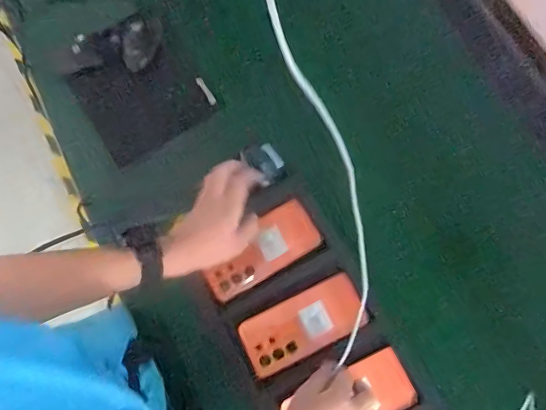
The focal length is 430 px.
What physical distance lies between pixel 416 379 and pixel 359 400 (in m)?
0.11

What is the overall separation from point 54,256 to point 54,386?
0.17 metres

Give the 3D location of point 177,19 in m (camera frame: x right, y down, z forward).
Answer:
(-0.153, -0.298, 0.706)

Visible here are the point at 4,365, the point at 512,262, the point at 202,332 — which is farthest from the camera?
the point at 202,332

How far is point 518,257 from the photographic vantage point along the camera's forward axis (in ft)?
1.74

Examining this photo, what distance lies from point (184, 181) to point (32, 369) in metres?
0.54

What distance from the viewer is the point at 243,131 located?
781 millimetres

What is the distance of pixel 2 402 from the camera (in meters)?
0.24

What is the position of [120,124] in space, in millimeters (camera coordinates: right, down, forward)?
(-261, -138, 755)

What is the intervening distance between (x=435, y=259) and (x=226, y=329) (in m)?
0.30

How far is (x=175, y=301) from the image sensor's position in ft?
1.96

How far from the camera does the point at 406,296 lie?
584mm

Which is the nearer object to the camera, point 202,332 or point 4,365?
point 4,365

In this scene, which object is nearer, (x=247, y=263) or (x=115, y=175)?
(x=247, y=263)

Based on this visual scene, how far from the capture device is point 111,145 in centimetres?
76.5

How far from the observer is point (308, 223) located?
2.046 ft

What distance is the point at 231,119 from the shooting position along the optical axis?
77.8 cm

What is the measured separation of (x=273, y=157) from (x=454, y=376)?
0.38m

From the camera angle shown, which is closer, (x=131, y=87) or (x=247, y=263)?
(x=247, y=263)

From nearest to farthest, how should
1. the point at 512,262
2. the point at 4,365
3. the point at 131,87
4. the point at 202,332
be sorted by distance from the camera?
the point at 4,365 → the point at 512,262 → the point at 202,332 → the point at 131,87

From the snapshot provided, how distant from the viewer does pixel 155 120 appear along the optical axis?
2.517 feet

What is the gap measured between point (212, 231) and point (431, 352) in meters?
0.33

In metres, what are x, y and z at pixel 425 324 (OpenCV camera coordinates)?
(0.203, 0.159, 0.569)
